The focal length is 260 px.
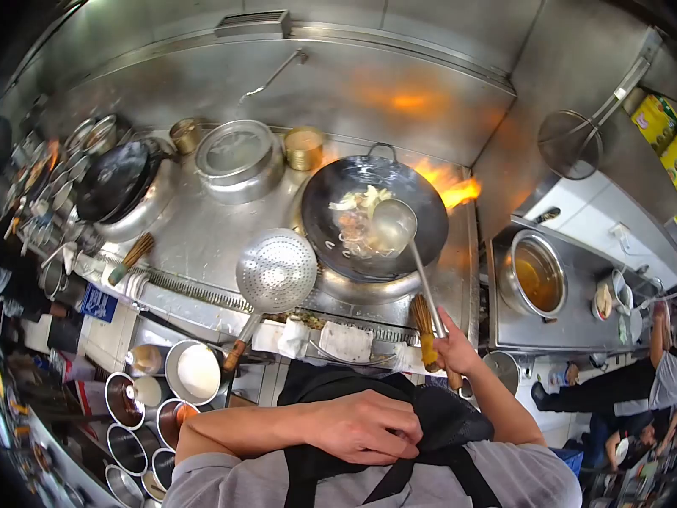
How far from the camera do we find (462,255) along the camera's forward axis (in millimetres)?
926

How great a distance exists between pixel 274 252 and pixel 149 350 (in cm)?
48.9

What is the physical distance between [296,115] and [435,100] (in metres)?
0.58

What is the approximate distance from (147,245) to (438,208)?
3.625 feet

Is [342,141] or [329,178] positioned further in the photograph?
[342,141]

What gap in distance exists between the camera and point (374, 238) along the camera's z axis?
77.7cm

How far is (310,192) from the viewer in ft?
2.51

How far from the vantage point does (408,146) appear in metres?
1.08

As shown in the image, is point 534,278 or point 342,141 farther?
point 342,141

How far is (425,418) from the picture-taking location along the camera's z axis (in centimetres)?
25.4

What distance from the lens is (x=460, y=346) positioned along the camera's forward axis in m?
0.45

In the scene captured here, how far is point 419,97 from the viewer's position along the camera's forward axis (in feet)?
2.84

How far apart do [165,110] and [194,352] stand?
115.6 cm

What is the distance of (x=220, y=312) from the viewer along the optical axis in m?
0.74

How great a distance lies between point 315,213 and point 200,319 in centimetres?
49.2

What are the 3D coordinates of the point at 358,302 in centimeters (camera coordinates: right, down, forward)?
(6.4, 15.3, 81.8)

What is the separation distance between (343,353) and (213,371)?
359 mm

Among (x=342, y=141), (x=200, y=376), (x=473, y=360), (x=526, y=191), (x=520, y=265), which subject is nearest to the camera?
(x=473, y=360)

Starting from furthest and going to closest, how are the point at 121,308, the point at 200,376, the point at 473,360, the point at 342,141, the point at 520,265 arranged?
the point at 121,308, the point at 342,141, the point at 520,265, the point at 200,376, the point at 473,360

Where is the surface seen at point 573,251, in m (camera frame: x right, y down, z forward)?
(1.167, -0.017, 0.898)

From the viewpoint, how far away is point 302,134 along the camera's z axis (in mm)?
938

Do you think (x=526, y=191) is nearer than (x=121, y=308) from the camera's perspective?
Yes

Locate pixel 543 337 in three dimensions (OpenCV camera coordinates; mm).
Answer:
(733, 300, 683)
